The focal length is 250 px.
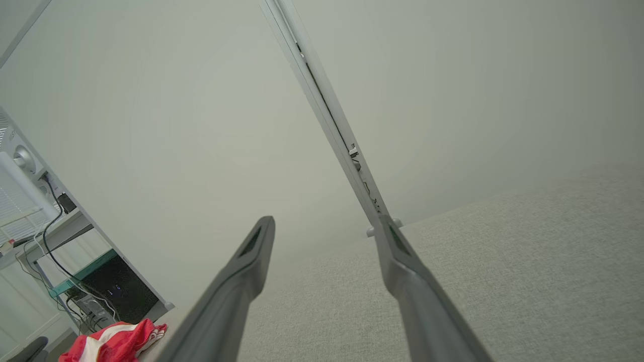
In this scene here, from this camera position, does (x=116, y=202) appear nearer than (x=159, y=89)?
No

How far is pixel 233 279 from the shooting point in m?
0.083

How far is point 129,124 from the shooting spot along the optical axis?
70.0 centimetres

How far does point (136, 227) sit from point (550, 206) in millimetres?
1083

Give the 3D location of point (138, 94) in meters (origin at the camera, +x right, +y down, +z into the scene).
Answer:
(-0.497, -0.237, 0.665)

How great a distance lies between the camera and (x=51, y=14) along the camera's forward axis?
1.855ft

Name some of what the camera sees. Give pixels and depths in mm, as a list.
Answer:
- garment [113, 342]: 461 mm

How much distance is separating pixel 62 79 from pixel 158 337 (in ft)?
2.390

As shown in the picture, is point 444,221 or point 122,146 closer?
point 444,221

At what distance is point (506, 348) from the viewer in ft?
0.654

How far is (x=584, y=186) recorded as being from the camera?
33.9cm

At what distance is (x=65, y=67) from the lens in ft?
2.067

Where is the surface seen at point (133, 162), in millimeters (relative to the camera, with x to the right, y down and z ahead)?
(-566, -56, 742)

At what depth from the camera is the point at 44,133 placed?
719 mm

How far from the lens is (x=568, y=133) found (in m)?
0.578

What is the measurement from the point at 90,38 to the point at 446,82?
886 millimetres

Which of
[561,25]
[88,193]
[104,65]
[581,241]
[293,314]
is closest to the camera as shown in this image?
[581,241]

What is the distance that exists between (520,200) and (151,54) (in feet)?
2.827
